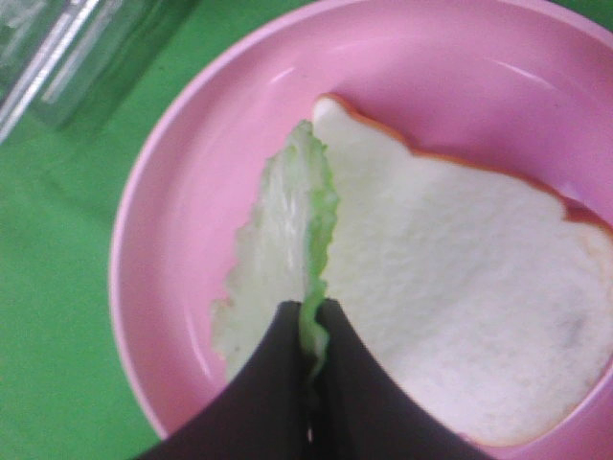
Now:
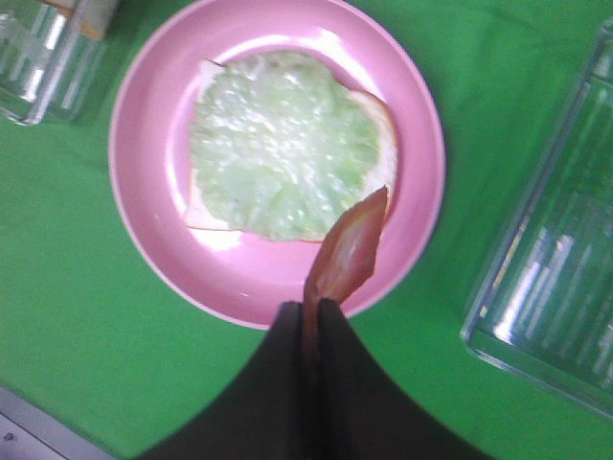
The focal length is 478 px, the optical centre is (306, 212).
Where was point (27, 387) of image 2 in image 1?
out of view
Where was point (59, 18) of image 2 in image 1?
out of view
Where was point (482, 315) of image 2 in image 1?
out of view
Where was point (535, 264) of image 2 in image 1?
out of view
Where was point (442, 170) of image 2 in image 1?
out of view
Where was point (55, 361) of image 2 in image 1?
out of view
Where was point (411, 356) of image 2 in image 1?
out of view
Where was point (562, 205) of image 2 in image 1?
out of view
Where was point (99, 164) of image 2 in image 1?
[87, 203]
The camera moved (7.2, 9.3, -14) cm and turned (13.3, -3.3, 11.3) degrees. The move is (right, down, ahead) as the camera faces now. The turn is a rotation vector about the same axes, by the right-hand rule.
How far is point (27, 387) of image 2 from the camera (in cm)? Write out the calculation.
Same point in image 1: out of view, so can't triangulate
Depth by eye ~ 35.4 cm
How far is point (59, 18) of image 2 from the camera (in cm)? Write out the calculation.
Same point in image 1: out of view, so can't triangulate
Depth by eye ~ 33.6 cm
